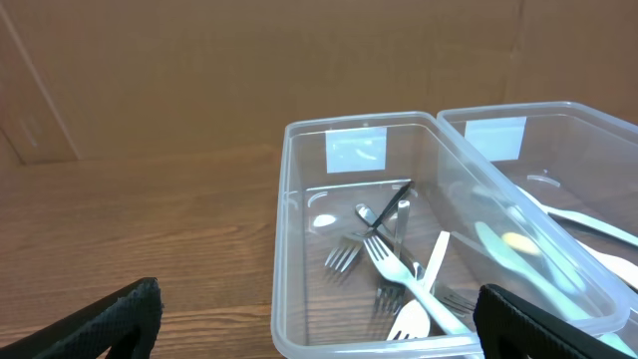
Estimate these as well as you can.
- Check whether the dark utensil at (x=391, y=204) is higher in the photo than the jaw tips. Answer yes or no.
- Yes
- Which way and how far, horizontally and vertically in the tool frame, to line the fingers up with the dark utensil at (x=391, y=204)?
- Right by 3.5 inches, down by 5.3 inches
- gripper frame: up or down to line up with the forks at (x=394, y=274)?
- Down
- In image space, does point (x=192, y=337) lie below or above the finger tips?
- Below
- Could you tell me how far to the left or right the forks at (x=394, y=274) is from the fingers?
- Right by 2.7 inches
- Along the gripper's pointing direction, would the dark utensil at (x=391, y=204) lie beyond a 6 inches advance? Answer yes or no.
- Yes
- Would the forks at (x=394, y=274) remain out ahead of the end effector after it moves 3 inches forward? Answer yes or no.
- Yes
